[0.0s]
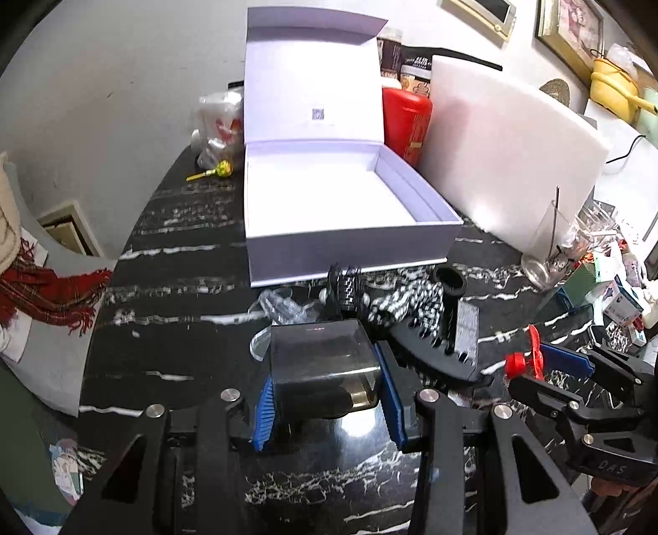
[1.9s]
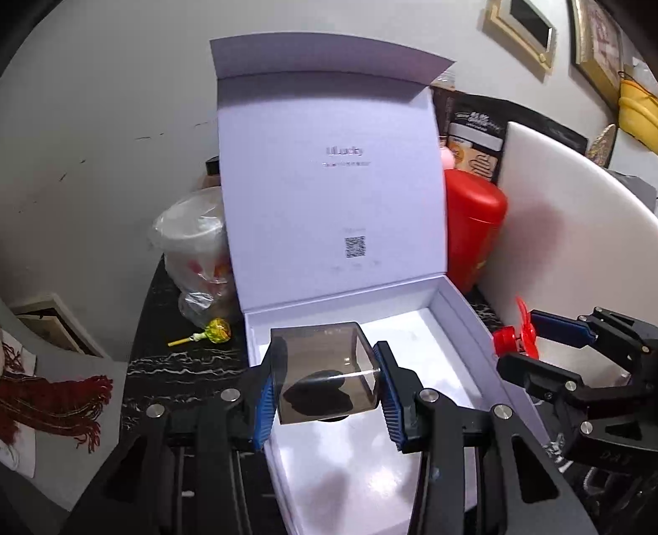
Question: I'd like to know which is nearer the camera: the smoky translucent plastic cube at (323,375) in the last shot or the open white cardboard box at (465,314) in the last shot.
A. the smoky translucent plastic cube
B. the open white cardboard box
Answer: A.

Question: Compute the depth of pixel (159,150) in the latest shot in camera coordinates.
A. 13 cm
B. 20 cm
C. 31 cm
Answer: C.

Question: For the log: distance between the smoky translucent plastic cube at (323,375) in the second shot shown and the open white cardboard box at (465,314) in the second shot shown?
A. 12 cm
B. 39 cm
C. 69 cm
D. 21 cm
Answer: D.

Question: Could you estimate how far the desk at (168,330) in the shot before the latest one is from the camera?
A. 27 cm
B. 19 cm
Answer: B.

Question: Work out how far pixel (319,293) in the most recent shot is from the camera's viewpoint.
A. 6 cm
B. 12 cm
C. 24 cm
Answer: C.

